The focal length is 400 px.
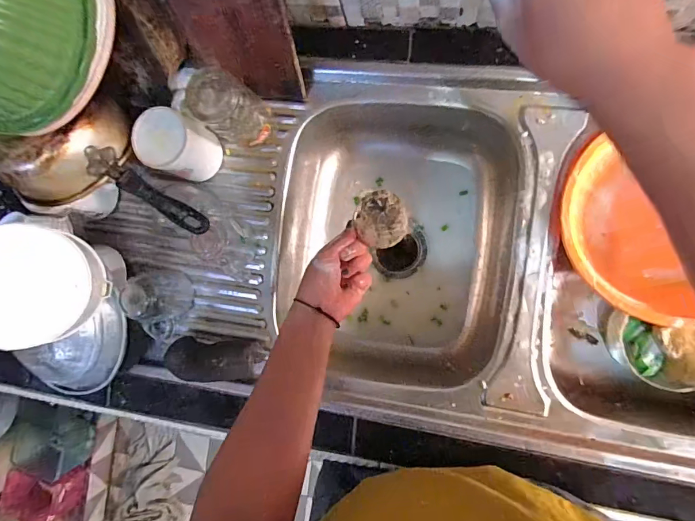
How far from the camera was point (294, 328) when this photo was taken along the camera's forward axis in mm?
447

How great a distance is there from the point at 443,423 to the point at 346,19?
572 mm

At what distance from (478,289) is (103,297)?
22.28 inches

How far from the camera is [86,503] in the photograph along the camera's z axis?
5.068 ft

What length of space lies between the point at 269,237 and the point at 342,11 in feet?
1.074

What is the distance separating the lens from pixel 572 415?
542mm

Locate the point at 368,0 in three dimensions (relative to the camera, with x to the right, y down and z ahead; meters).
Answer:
(0.027, -0.328, 0.512)

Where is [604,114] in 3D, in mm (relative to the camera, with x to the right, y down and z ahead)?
(154, -88, 243)

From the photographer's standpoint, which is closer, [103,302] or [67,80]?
[67,80]

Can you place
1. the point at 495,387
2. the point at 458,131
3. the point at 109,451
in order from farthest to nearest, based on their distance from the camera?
the point at 109,451, the point at 458,131, the point at 495,387

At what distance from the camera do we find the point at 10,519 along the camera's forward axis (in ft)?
4.621

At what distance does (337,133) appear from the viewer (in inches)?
27.66

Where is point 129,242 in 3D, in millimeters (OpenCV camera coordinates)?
(-348, -29, 645)

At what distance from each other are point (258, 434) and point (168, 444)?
1.443 metres

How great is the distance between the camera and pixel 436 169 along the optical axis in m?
0.700

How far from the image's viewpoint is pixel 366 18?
0.548m

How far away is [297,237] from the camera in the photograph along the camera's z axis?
69.6 centimetres

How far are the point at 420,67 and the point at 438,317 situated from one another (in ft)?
1.290

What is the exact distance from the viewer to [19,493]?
4.647 ft

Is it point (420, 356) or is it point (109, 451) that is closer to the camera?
point (420, 356)

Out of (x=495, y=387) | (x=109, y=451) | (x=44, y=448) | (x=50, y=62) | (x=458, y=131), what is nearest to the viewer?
(x=50, y=62)

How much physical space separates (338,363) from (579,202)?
44.8 cm

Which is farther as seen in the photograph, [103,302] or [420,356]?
[420,356]
